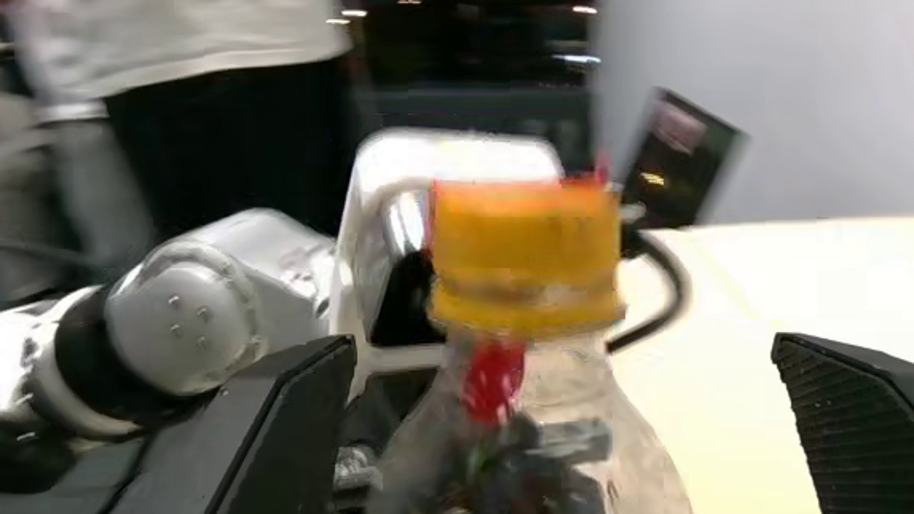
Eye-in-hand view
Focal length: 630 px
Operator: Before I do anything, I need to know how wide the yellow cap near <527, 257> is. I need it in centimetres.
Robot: 2.6 cm
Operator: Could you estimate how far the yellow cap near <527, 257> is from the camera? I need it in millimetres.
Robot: 77 mm
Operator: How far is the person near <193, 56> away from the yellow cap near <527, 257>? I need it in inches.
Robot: 36.8 in
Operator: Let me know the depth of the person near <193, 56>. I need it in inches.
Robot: 33.2 in
